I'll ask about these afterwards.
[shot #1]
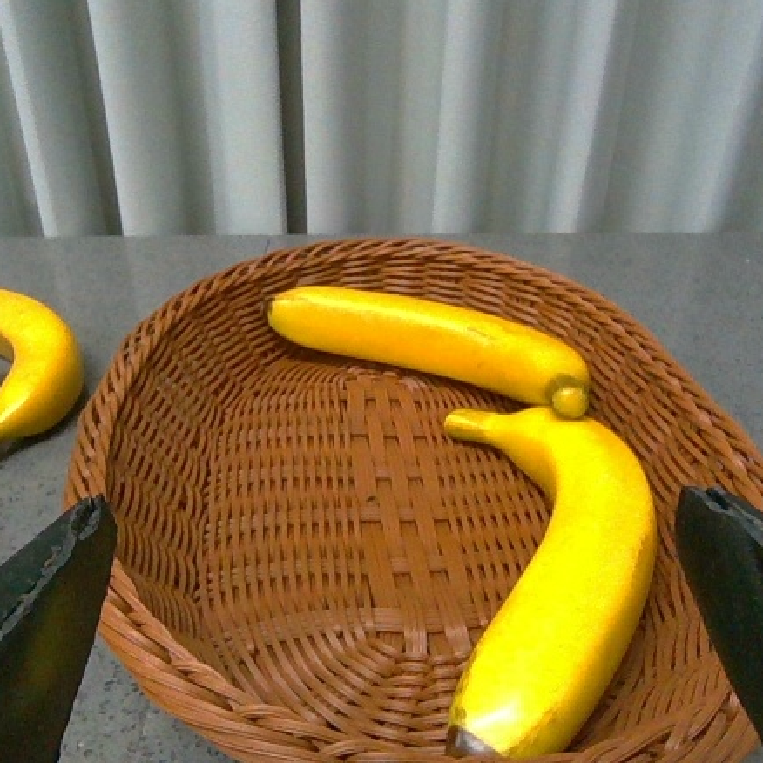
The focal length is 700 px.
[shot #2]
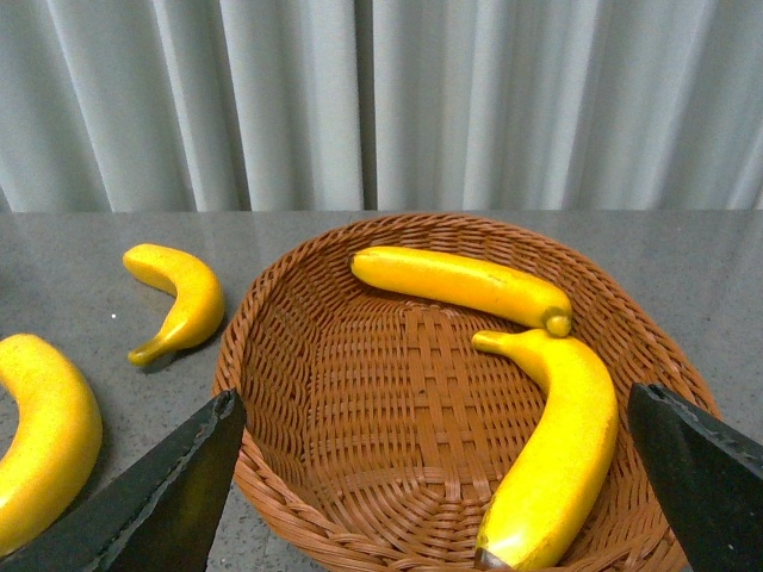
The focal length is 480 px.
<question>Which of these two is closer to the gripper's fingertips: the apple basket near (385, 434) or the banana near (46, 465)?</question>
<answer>apple basket</answer>
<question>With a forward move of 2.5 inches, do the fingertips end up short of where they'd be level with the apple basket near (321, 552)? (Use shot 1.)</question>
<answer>yep</answer>
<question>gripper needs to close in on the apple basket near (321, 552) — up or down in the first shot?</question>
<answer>down</answer>
